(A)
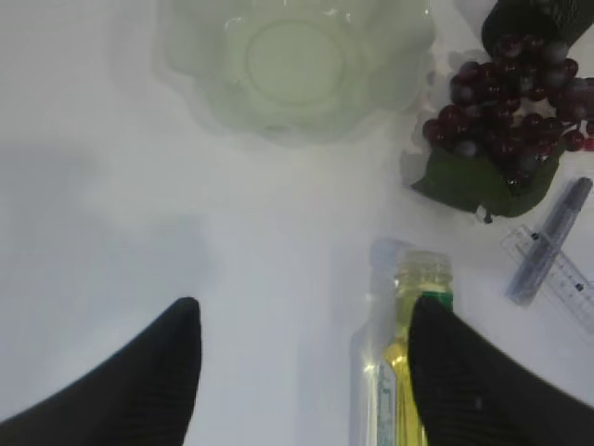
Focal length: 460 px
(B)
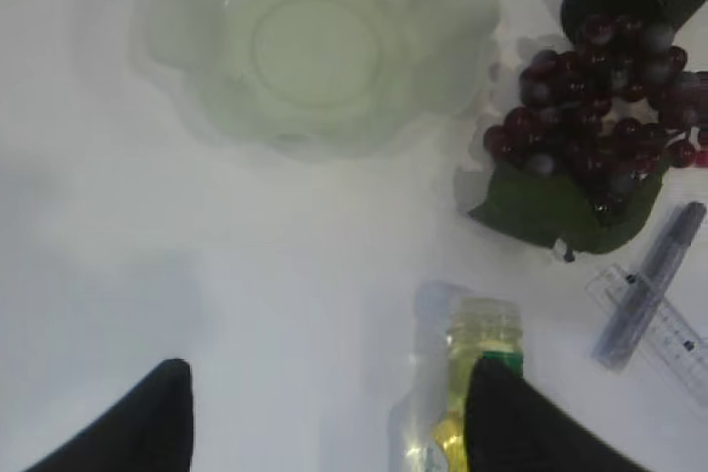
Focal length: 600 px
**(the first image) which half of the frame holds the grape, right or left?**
Right.

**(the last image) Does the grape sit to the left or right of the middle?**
Right.

